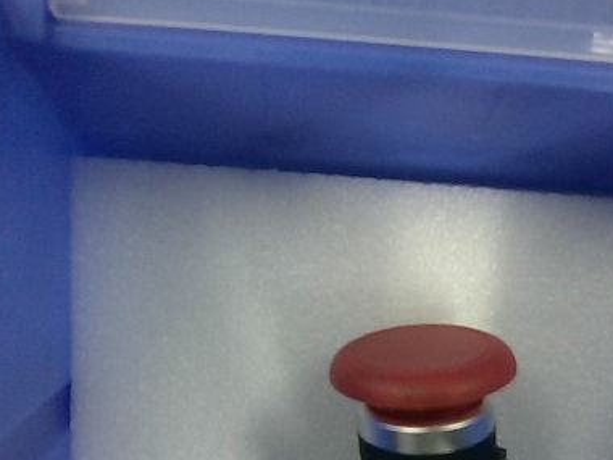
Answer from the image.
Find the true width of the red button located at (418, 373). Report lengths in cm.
Just about 3.8 centimetres.
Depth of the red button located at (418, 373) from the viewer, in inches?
Around 5.9 inches.
